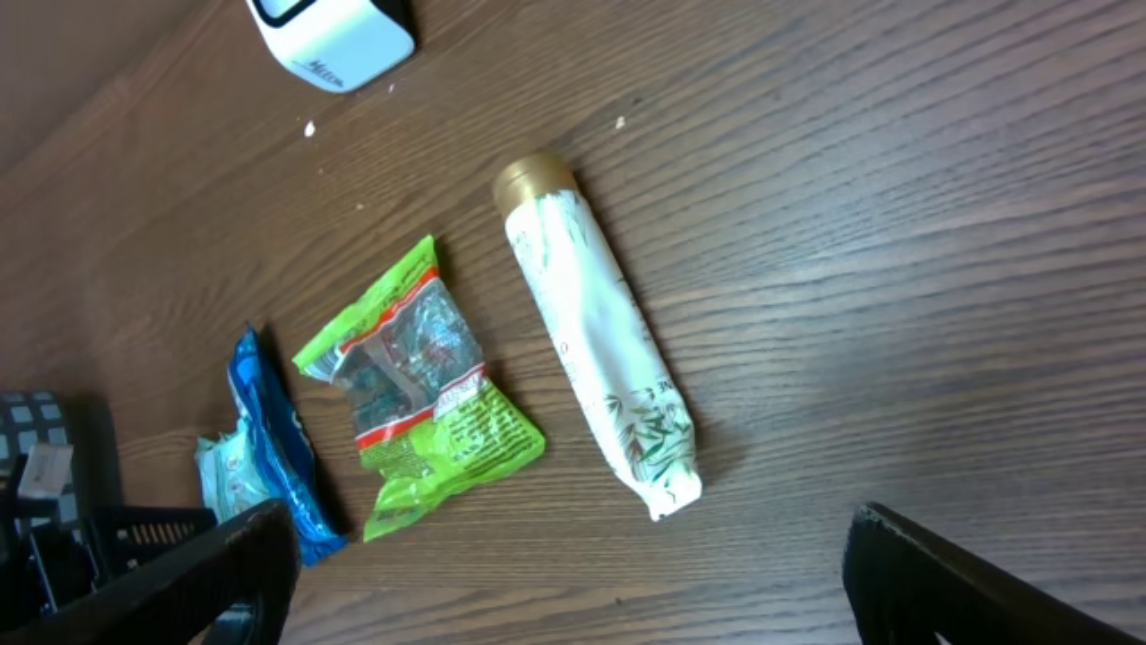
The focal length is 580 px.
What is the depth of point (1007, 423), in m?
0.257
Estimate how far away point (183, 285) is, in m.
0.557
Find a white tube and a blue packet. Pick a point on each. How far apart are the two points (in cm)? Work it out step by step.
White tube: pixel (627, 393), depth ≈ 29.9 cm
Blue packet: pixel (280, 447), depth ≈ 45.0 cm
Gap across the image ≈ 26.2 cm
Depth gap = 45.0 − 29.9 = 15.1 cm
Distance = √(gap across the image² + depth gap²) = √(26.2² + 15.1²) = 30.2 cm
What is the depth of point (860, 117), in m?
0.281
